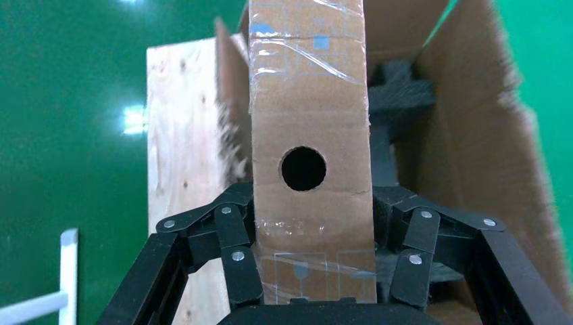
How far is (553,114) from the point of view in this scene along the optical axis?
0.47 m

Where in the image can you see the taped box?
(310, 107)

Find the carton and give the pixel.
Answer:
[474,156]

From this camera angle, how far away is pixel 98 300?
51.8cm

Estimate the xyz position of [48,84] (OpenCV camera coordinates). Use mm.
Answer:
(-455, -156, 557)

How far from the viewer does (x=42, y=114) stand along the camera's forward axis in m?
0.55

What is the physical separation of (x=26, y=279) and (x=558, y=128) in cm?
95.4

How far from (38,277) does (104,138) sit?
279mm

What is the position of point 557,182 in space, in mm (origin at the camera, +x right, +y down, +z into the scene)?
(434, 26, 467)

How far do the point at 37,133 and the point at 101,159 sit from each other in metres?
0.14

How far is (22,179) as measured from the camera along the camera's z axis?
0.55 metres

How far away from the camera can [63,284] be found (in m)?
0.52

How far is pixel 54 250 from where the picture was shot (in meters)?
0.53

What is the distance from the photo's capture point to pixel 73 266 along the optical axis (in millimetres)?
522

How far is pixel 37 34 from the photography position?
567 mm

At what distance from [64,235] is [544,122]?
848mm
